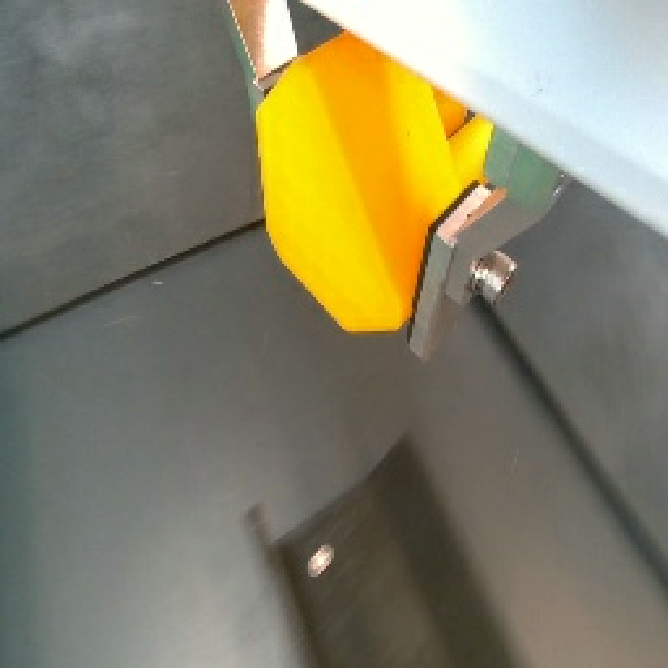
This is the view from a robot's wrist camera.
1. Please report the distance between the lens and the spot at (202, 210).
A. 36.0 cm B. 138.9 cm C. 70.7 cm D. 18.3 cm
A
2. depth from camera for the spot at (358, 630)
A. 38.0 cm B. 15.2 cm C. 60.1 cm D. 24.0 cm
D
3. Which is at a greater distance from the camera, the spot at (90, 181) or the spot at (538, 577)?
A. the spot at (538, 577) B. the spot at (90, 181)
B
